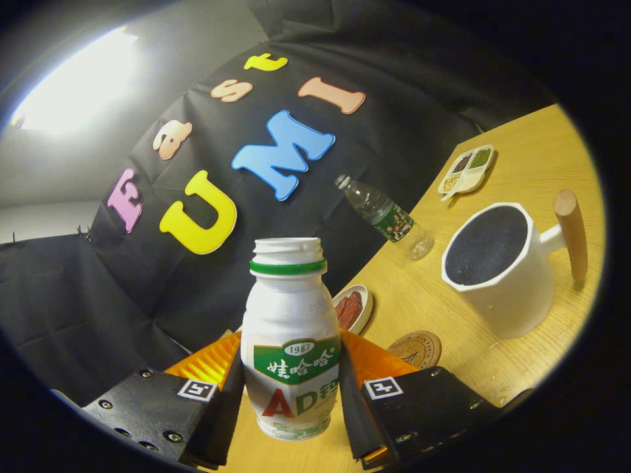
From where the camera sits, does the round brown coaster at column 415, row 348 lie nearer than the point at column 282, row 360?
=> no
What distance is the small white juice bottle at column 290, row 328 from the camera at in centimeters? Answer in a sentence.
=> In this image, the depth of the small white juice bottle at column 290, row 328 is roughly 9.0 cm.
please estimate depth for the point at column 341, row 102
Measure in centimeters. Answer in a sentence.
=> The estimated depth of the point at column 341, row 102 from the camera is 78.6 cm.
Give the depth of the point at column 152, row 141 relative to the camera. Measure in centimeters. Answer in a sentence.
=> Seen from the camera, the point at column 152, row 141 lies at a depth of 79.0 cm.
